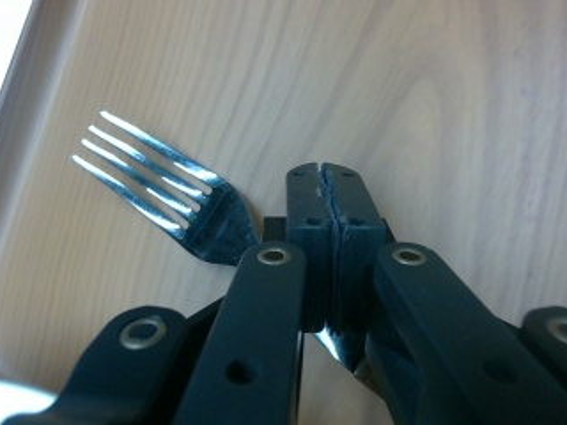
camera-to-spot at pixel (302, 57) distance: 0.122 meters.
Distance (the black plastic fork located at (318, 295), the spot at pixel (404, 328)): No black plastic fork visible.
distance from camera to the metal fork located at (158, 190): 0.129 meters.
